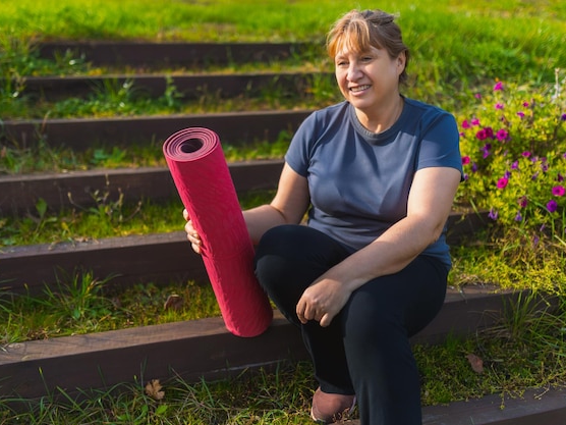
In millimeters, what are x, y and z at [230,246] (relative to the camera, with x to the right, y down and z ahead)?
(-196, 126, 2186)

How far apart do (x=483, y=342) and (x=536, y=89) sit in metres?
2.21

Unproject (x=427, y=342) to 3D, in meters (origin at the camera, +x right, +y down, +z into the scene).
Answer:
(0.67, 0.61, 2.71)

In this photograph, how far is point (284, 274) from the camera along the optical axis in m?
2.13

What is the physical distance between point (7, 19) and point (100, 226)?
87.6 inches

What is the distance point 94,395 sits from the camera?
2.38m

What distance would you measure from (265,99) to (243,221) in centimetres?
211

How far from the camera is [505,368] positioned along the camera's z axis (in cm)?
260

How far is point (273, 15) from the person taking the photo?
5.42 meters

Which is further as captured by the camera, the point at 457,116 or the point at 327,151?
the point at 457,116

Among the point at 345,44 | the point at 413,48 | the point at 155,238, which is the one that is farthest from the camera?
the point at 413,48

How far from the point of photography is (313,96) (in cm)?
424

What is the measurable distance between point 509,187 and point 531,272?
463 millimetres

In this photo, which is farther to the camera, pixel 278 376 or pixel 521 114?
pixel 521 114

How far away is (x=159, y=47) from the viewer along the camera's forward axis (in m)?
4.38

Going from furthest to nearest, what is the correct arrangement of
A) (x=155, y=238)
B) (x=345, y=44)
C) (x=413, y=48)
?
1. (x=413, y=48)
2. (x=155, y=238)
3. (x=345, y=44)

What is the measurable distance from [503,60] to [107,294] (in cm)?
334

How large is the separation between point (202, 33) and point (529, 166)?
2.95m

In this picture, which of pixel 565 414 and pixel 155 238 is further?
pixel 155 238

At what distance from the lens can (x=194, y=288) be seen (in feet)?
9.45

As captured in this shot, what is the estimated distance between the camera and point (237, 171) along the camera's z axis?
3411 mm

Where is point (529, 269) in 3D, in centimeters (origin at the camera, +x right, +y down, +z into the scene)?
(121, 28, 285)

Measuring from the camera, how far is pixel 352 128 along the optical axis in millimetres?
2405
